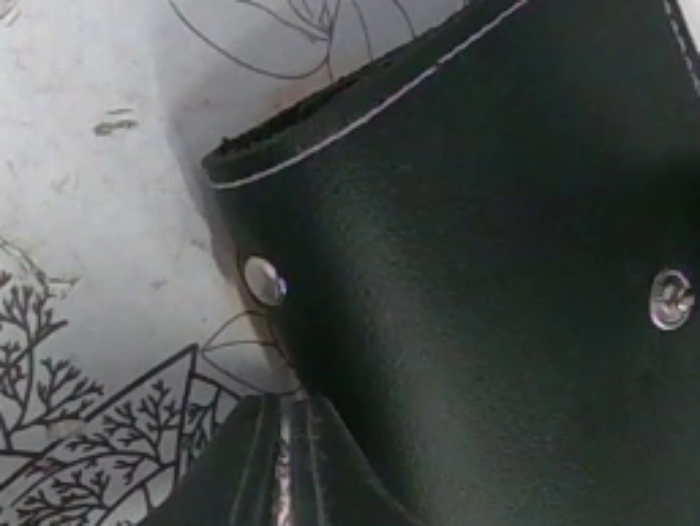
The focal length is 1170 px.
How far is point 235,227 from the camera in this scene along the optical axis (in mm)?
141

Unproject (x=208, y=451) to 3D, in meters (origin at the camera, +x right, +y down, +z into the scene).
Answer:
(-0.015, 0.019, 0.120)

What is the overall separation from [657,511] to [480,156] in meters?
0.06

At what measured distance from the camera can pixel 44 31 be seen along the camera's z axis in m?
0.13

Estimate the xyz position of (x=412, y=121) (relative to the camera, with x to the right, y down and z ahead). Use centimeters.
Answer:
(0.7, -1.7, 14.2)

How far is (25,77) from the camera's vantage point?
0.13 meters

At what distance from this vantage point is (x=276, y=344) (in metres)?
0.15

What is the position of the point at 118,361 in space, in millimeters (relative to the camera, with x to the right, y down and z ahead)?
(-28, 12, 140)

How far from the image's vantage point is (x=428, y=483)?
0.15m

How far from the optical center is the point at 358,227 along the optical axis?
0.455ft

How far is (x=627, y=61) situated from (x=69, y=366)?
8.5cm

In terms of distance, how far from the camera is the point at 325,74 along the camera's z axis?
15.5cm

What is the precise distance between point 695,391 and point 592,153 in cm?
4.0

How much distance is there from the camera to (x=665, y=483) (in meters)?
0.17

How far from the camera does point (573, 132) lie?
15.6cm

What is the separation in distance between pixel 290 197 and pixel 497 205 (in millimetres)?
29

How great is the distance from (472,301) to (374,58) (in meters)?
0.04
